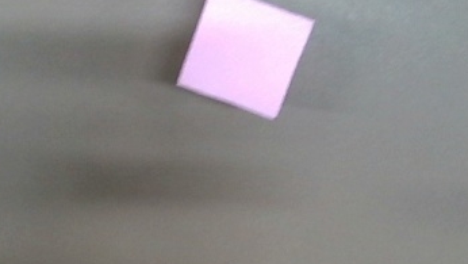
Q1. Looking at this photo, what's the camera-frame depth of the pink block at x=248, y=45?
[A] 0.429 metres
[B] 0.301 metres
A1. B

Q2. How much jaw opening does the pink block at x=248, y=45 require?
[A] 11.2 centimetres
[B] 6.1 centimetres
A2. B

